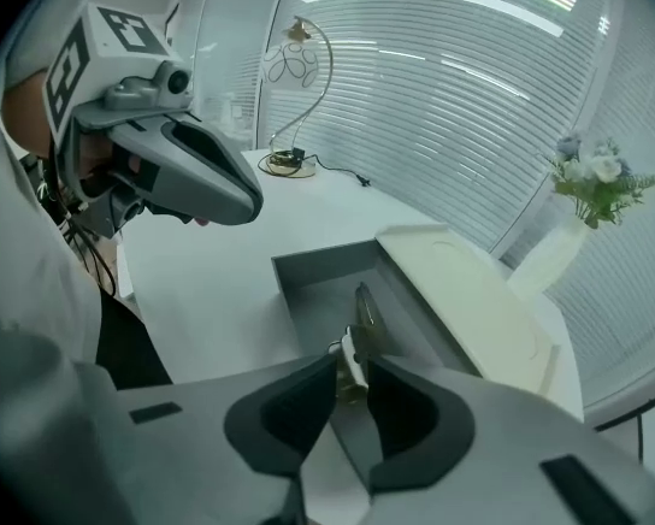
Input: Find the distance between the surface at <400, 183> and the camera. Give it in cm. Number only.
Output: 49.4
Input: Which one's nearer, the surface at <228, 210> or the surface at <319, 287>?
Output: surface at <228, 210>
Input: Give me the range from the camera to the surface at <390, 133>. Give it in cm. Number only.
Output: 44.0
Input: Can you tell if the surface at <313, 130> is more than 100 cm away from the camera?
Output: Nope
Input: What's the depth of the surface at <260, 385> in this frame (cm)? Number only.
Output: 6.6
Input: what depth is the surface at <489, 254> at
Give it in cm. Number only.
Output: 39.1
Input: For the log: distance between the surface at <260, 385> and the surface at <319, 287> (cm)? Number only.
Output: 15.9
